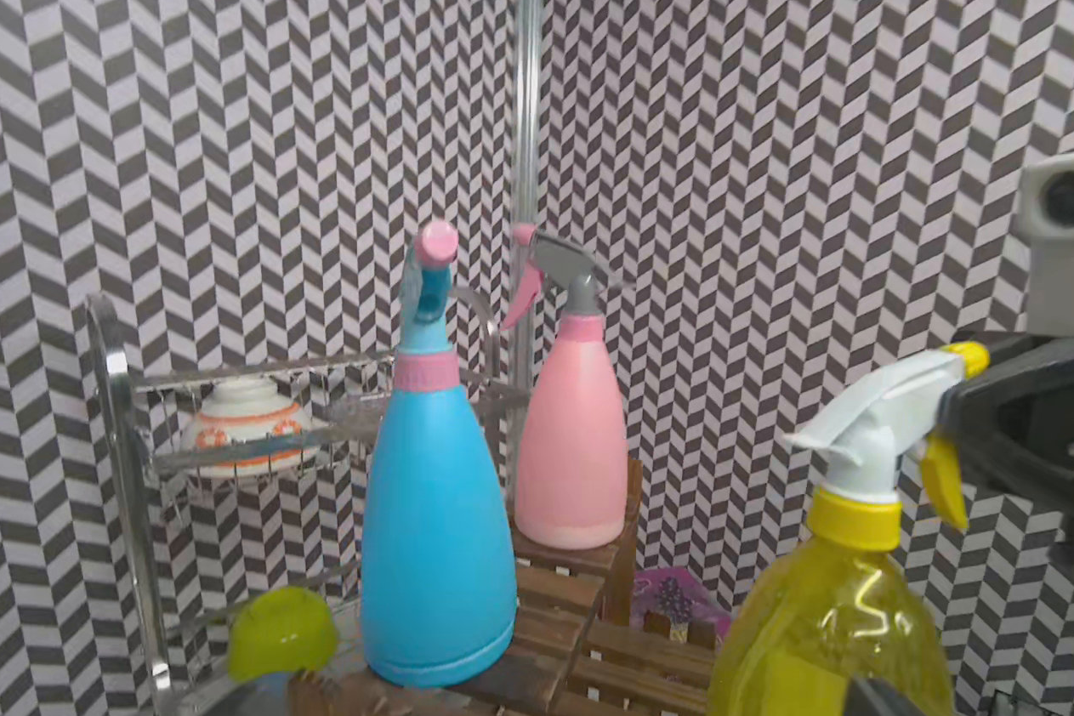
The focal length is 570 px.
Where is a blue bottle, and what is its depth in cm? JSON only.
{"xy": [435, 552], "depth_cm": 26.9}
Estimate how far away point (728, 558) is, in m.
0.81
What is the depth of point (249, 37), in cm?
58.5
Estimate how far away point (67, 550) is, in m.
0.54
